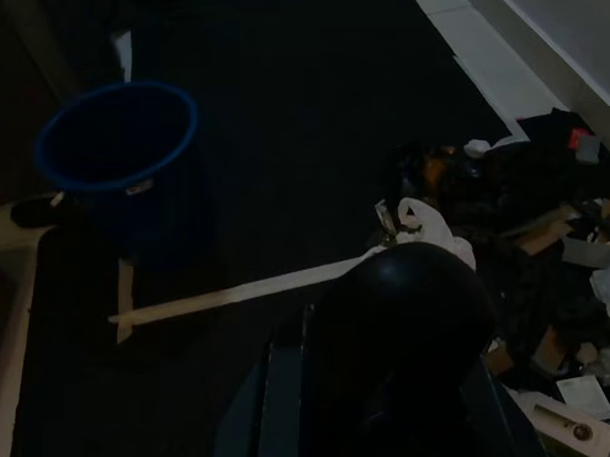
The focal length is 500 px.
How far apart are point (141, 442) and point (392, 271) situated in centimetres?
80.1

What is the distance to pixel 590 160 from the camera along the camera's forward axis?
3.366 feet

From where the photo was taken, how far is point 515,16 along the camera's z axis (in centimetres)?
127.6

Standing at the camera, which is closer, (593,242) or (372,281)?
(372,281)

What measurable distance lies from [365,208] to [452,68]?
53.3 cm

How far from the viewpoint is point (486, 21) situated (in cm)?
141.7

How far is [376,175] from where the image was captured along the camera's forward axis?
1072 mm

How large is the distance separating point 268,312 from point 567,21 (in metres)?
0.915

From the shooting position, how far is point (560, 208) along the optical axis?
952 mm

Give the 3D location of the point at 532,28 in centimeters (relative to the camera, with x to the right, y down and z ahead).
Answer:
(55.8, -48.9, 121.7)

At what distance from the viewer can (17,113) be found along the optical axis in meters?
0.980

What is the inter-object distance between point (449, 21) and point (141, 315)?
1.164 metres

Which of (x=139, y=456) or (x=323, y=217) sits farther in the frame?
(x=323, y=217)

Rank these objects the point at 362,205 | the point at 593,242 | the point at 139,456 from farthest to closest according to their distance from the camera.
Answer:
the point at 362,205
the point at 593,242
the point at 139,456

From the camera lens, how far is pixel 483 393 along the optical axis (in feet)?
0.258

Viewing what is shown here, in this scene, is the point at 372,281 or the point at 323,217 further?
the point at 323,217

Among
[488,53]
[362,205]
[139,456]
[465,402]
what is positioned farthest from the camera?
[488,53]

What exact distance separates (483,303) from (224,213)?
98.6 centimetres

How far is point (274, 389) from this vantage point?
0.241 feet

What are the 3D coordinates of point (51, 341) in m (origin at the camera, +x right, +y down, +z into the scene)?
(-0.450, 0.202, 0.893)

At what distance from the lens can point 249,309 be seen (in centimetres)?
89.2

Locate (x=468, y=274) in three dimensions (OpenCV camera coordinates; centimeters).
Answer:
(2.6, 0.7, 7.9)

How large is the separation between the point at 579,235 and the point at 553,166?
0.137m
